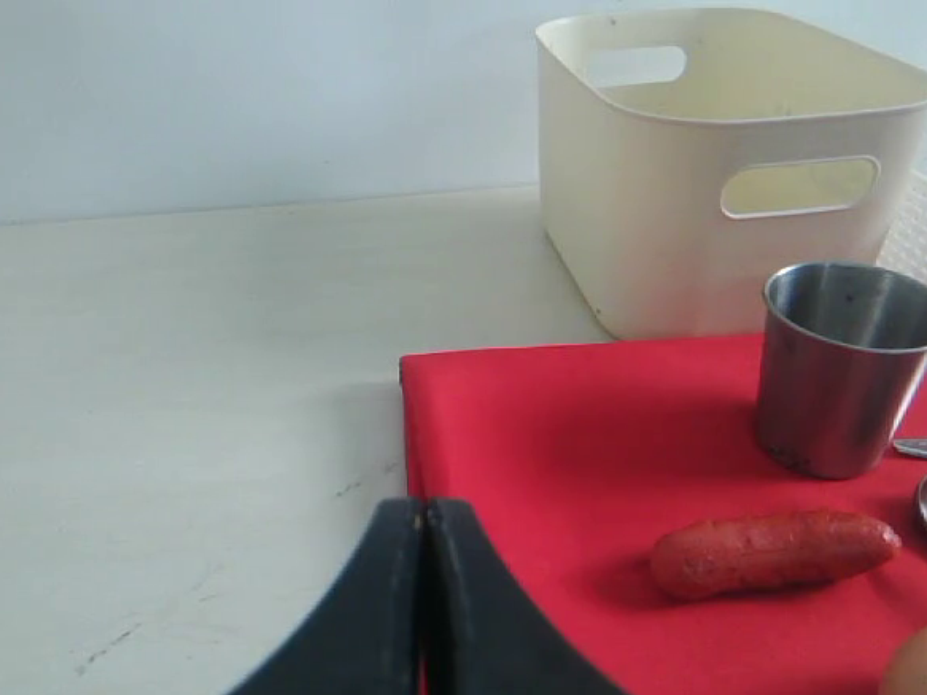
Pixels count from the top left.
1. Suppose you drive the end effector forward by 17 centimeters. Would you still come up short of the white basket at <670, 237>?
Yes
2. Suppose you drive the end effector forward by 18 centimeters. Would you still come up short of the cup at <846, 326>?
Yes
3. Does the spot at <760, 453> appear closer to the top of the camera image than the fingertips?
Yes.
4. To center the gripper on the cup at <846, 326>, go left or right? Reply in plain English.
To center on the cup at <846, 326>, the arm must translate right.
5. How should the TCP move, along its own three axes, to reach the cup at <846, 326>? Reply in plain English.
The fingertips will meet the cup at <846, 326> after a gripper-frame move of 20.4 centimeters right, 5.4 centimeters down and 26.1 centimeters forward.
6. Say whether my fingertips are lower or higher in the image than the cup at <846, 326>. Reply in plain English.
The fingertips are lower in the image.
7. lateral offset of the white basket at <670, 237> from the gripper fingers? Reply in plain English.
Measured left/right from the fingertips, the white basket at <670, 237> sits 13.9 centimeters right.
